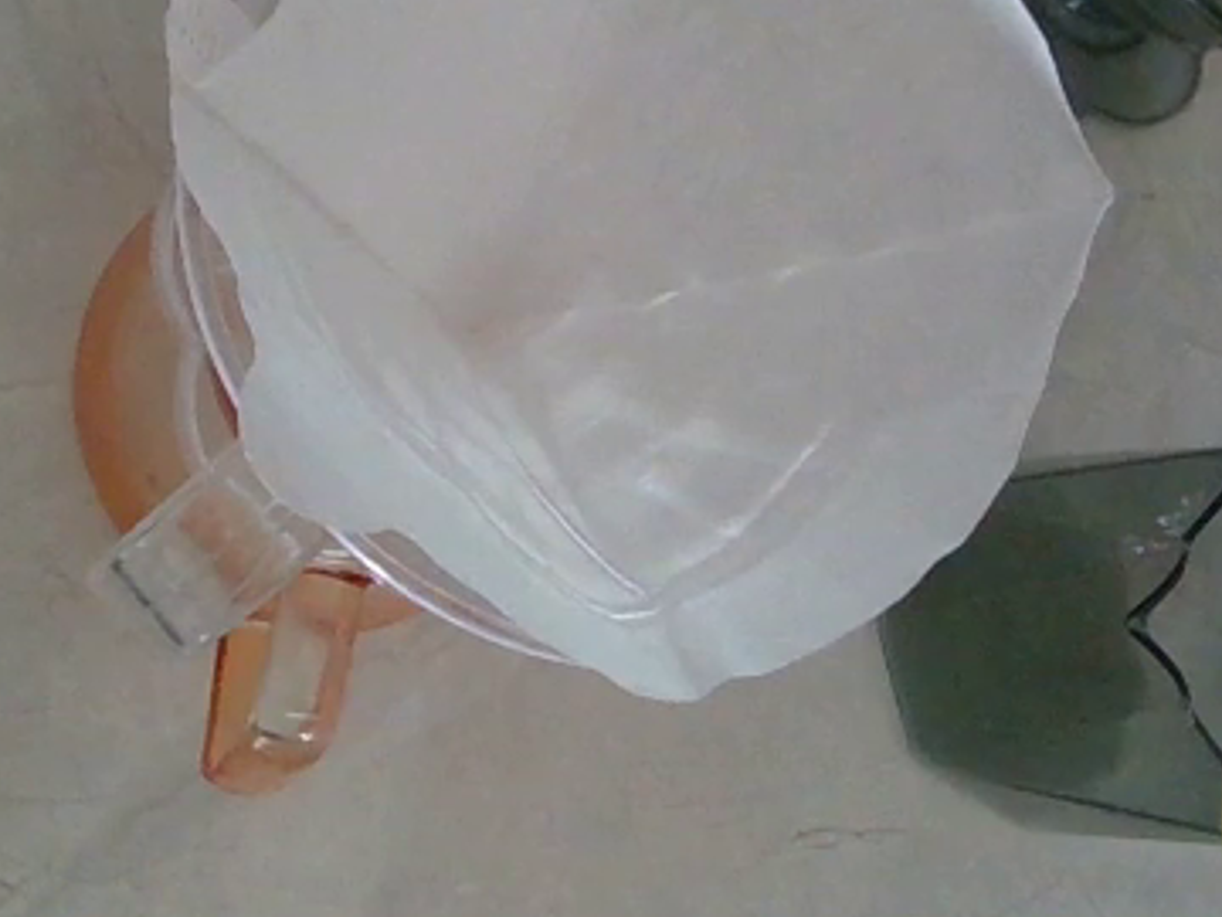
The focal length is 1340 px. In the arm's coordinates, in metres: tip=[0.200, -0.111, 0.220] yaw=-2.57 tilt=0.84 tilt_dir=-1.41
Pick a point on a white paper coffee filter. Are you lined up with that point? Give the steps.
White paper coffee filter: pixel (639, 198)
Spot straight below the gripper: (150, 704)
Offset right in the picture ≈ 0.041 m
Offset up in the picture ≈ 0.069 m
Picture right, in the arm's axes = (cos(yaw), sin(yaw)) = (cos(-2.57), sin(-2.57)) = (-0.841, -0.541)
Picture up, in the arm's axes = (-sin(yaw), cos(yaw)) = (0.541, -0.841)
Move = offset right × picture right + offset up × picture up = 0.041 × (-0.841, -0.541) + 0.069 × (0.541, -0.841) = (0.003, -0.080) m
Goal = tip + move = (0.200, -0.111) + (0.003, -0.080) = (0.203, -0.191) m
Distance to move = √(0.003² + (-0.080)²) = 0.080 m
Lined up (within 0.02 m)? 0.080 ≥ 0.02, so no
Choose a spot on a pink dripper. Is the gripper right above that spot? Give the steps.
Pink dripper: pixel (283, 687)
Spot straight below the gripper: (150, 704)
Offset right in the picture ≈ 0.016 m
Offset up in the picture ≈ 0.004 m
Picture right, in the arm's axes = (cos(yaw), sin(yaw)) = (cos(-2.57), sin(-2.57)) = (-0.841, -0.541)
Picture up, in the arm's axes = (-sin(yaw), cos(yaw)) = (0.541, -0.841)
Move = offset right × picture right + offset up × picture up = 0.016 × (-0.841, -0.541) + 0.004 × (0.541, -0.841) = (-0.011, -0.012) m
Goal = tip + move = (0.200, -0.111) + (-0.011, -0.012) = (0.189, -0.123) m
Distance to move = √((-0.011)² + (-0.012)²) = 0.016 m
Lined up (within 0.02 m)? 0.016 < 0.02, so yes
